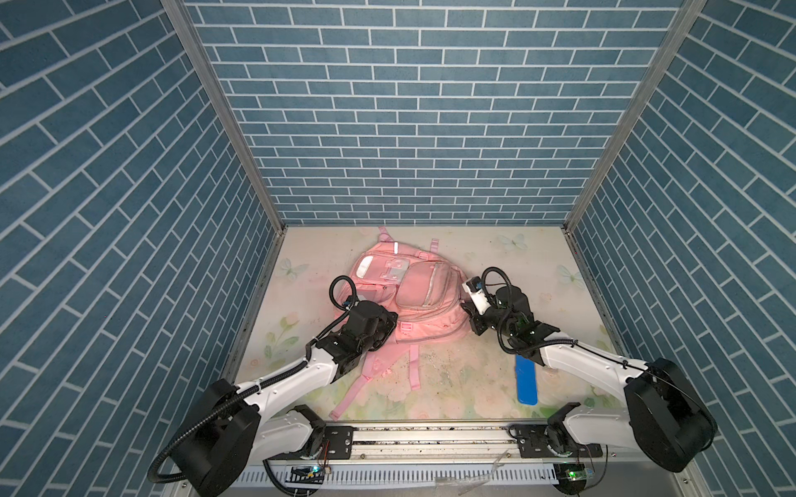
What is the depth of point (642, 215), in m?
0.883
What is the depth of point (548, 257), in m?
1.154
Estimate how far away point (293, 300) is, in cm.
101.7
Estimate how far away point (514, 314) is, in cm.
67.2
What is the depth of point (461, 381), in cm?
85.2
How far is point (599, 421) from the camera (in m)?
0.555
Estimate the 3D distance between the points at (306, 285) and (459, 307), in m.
0.543
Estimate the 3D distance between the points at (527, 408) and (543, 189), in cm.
75.3
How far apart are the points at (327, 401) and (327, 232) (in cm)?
64.0
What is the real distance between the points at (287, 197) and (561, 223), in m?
1.117
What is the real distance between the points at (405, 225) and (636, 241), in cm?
79.8
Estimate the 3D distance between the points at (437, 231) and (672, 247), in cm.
72.8
